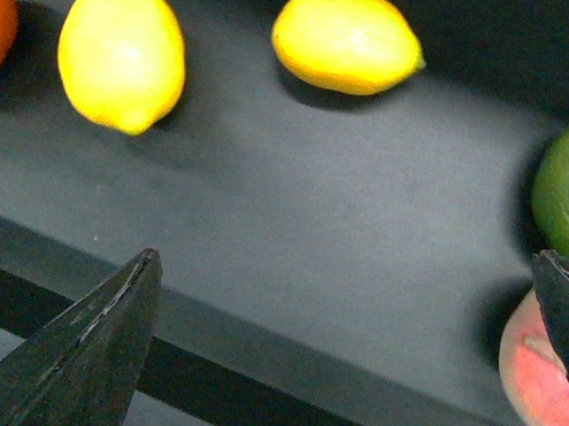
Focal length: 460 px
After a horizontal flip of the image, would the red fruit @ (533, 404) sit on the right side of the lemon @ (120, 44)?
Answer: no
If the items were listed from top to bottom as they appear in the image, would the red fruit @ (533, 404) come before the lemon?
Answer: no
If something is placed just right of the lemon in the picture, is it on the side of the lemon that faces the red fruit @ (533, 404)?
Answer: yes
